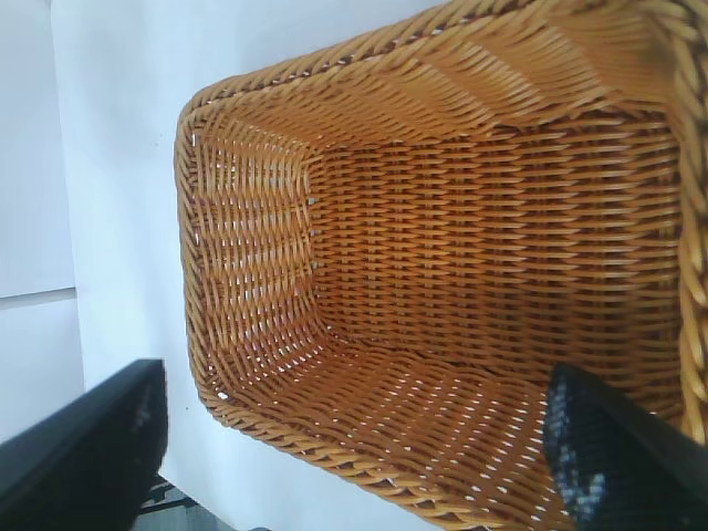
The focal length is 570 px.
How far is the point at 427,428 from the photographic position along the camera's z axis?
0.839 ft

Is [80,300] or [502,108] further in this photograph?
[80,300]

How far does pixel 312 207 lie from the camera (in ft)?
1.181

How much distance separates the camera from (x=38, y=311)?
70.4 centimetres

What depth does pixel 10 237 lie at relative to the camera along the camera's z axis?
67.5cm

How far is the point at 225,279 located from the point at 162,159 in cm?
22.2

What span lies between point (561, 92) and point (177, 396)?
1.472ft

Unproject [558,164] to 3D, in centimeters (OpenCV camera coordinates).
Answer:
(8.8, -3.9, 25.1)

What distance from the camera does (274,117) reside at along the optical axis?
0.307 meters

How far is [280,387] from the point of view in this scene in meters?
0.325

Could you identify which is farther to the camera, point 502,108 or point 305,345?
point 305,345

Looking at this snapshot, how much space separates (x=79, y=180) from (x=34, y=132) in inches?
3.36

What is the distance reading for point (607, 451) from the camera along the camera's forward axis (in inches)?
3.82

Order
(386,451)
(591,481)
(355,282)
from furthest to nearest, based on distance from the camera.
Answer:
(355,282), (386,451), (591,481)

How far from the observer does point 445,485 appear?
218 millimetres

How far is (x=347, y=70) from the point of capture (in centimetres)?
22.8

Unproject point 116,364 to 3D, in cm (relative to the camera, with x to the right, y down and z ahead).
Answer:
(-26.7, 12.4, 63.4)

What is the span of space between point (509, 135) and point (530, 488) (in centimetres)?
15.2

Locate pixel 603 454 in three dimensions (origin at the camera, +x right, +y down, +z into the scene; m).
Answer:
(0.042, 0.035, 0.099)

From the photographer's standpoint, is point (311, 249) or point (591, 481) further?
point (311, 249)

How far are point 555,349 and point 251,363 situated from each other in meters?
0.178

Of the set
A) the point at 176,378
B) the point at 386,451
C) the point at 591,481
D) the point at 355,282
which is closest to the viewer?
the point at 591,481

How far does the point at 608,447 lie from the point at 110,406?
84 millimetres
